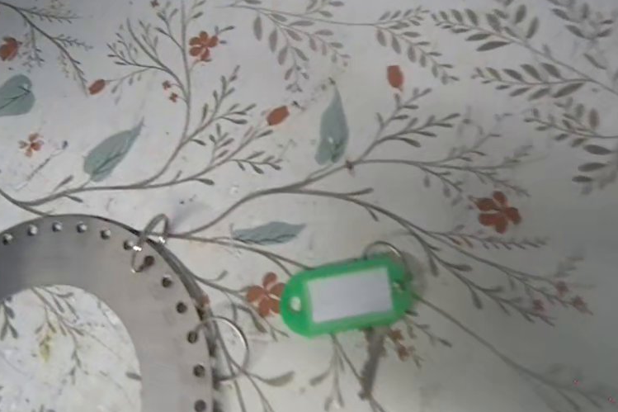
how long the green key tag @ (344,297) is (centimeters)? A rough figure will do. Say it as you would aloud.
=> five centimetres
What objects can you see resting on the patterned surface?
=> I can see a green key tag with a metal ring and part of a flat grey metal ring with holes along its edge and small wire rings attached.
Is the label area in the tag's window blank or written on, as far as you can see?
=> It looks blank.
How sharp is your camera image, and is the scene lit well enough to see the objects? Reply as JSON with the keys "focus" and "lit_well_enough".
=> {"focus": "slightly blurry", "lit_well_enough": true}
